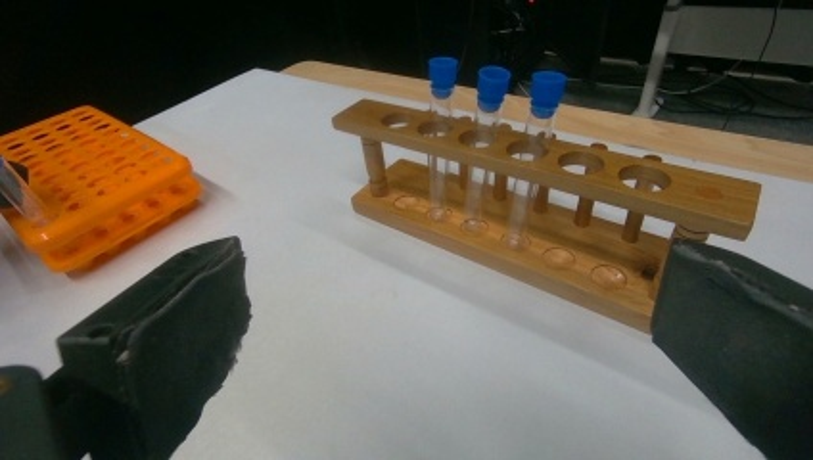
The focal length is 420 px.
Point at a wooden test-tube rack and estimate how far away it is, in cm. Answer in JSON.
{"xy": [591, 259], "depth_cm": 25.8}
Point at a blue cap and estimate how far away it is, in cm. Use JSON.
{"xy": [495, 77], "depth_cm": 21.9}
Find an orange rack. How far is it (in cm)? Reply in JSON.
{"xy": [114, 184], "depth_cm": 33.5}
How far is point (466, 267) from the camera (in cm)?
28.5
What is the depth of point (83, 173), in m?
0.35
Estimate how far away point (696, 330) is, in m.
0.08
